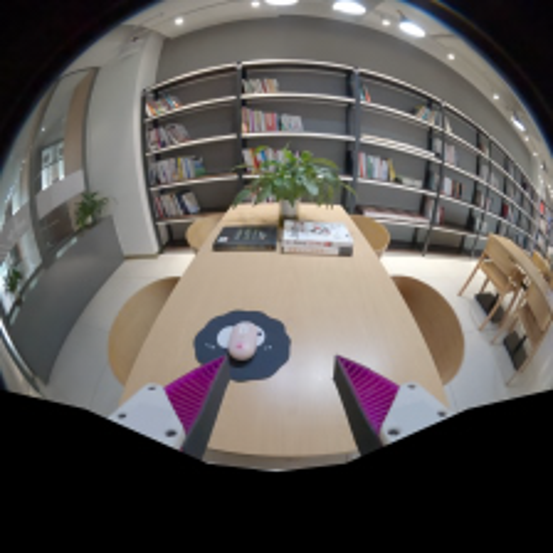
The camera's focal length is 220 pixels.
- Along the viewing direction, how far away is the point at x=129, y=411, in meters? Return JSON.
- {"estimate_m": 0.067}
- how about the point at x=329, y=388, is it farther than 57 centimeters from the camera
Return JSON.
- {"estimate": false}
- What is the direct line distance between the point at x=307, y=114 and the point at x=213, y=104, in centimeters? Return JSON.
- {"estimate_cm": 99.9}
